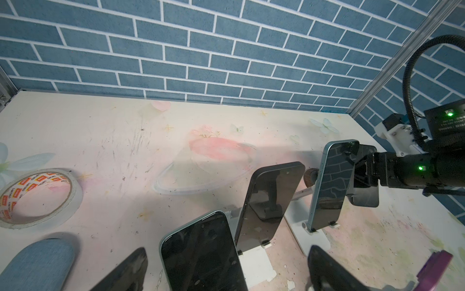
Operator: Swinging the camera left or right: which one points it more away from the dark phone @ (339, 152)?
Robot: left
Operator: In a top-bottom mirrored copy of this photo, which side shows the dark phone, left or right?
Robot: right
